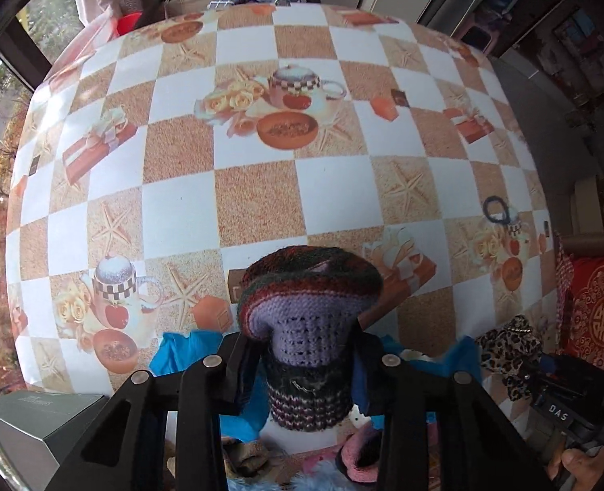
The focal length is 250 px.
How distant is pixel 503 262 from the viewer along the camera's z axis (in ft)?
0.631

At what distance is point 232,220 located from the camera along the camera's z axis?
155 mm

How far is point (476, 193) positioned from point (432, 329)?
0.138 metres

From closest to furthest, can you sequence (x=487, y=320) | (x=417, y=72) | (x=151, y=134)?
(x=151, y=134) → (x=487, y=320) → (x=417, y=72)

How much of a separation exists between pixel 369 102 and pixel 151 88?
19.5 cm

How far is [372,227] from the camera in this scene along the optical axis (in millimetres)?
170

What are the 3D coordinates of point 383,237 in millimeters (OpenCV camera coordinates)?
(58, -6, 170)

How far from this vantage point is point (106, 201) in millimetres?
140

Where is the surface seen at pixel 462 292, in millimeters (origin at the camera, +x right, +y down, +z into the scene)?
(137, 39, 177)

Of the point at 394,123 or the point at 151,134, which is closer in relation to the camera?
the point at 151,134

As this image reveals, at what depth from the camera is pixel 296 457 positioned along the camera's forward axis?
0.443 ft

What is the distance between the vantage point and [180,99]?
6.28 inches

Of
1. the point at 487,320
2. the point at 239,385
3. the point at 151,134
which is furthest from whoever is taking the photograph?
the point at 487,320

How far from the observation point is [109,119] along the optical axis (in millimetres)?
146

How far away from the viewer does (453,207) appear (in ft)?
0.613

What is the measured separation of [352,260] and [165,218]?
12.5 centimetres

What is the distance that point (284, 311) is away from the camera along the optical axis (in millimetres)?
73

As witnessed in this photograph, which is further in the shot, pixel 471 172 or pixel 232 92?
pixel 471 172

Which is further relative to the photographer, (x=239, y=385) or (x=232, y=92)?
(x=232, y=92)

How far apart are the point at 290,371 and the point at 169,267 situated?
0.360 feet

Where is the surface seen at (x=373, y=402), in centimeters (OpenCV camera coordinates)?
(2.2, 4.8, 6.2)

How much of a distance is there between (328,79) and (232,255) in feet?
0.559

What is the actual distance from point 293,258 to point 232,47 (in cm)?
21.7
